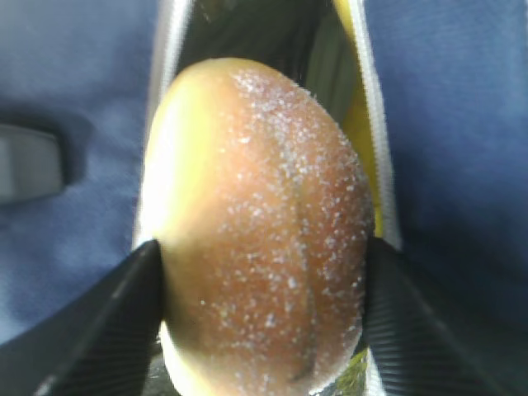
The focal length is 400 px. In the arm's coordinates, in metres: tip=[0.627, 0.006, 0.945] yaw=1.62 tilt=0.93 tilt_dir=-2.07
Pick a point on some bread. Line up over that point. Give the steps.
Bread: at (256, 223)
Where the gripper would land: (262, 267)
Gap right in the picture: about 0.018 m
Gap up in the picture: about 0.015 m
Picture right, in the arm's axes = (cos(yaw), sin(yaw)) = (cos(1.62), sin(1.62)) = (-0.049, 0.999)
Picture up, in the arm's axes = (-sin(yaw), cos(yaw)) = (-0.999, -0.049)
Move = gap right * picture right + gap up * picture up = 0.018 * (-0.049, 0.999) + 0.015 * (-0.999, -0.049) = (-0.016, 0.017) m
Target = tip + move = (0.627, 0.006) + (-0.016, 0.017) = (0.611, 0.023) m
Distance to move = sqrt((-0.016)^2 + 0.017^2) = 0.023 m
Lined up before the move (within 0.02 m)? 0.023 >= 0.02, so no
